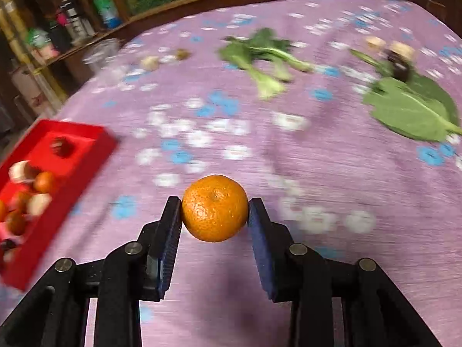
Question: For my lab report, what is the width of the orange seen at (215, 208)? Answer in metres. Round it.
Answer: ~0.03 metres

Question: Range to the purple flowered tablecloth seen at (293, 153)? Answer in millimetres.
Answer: ~192 millimetres

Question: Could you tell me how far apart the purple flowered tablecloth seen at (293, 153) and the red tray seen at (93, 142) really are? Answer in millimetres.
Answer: ~220 millimetres

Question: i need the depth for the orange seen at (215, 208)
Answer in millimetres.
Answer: ~108 millimetres

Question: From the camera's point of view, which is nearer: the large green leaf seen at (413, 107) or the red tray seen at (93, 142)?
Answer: the large green leaf

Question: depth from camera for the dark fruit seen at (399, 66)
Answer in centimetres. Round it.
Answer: ~20 centimetres

